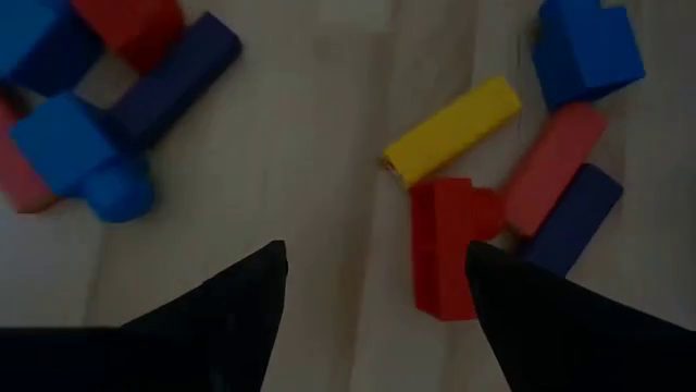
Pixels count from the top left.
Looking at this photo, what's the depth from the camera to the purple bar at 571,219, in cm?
17.9 centimeters
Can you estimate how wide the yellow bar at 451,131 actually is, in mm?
25 millimeters
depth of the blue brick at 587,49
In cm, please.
17.3 centimeters
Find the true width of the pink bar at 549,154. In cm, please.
2.6 centimeters
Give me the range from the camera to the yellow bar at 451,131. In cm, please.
18.3 centimeters
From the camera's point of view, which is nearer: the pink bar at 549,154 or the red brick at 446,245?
The red brick
